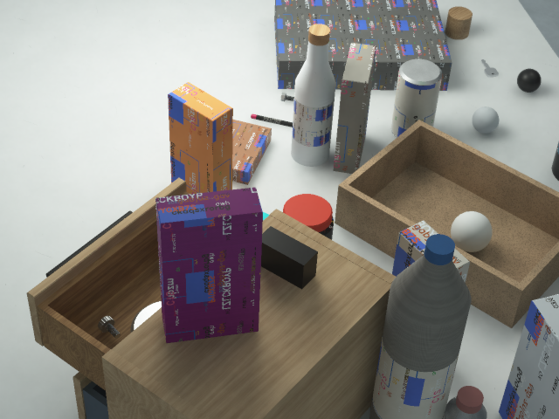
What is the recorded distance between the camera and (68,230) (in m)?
1.557

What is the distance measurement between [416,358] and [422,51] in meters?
0.761

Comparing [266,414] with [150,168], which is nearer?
[266,414]

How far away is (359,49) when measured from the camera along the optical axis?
1.606 metres

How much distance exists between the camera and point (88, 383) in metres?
1.258

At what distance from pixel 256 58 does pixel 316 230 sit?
0.549 metres

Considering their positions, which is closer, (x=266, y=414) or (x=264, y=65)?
(x=266, y=414)

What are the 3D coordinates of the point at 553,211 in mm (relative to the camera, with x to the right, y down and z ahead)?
(391, 3, 1556)

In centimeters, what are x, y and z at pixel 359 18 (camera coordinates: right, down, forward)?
(13.7, -32.8, 187.3)

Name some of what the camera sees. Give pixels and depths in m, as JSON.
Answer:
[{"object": "box", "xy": [200, 140], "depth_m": 1.512}]

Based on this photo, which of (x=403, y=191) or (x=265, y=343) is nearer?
(x=265, y=343)

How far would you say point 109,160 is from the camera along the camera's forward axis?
1.670m

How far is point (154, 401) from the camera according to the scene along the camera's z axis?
1.098 metres

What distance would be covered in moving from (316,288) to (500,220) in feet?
1.628

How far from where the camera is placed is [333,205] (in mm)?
1615

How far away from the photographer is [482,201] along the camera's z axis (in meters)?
1.630

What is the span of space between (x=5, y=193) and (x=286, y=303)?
60.4 centimetres

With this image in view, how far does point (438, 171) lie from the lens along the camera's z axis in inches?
65.61
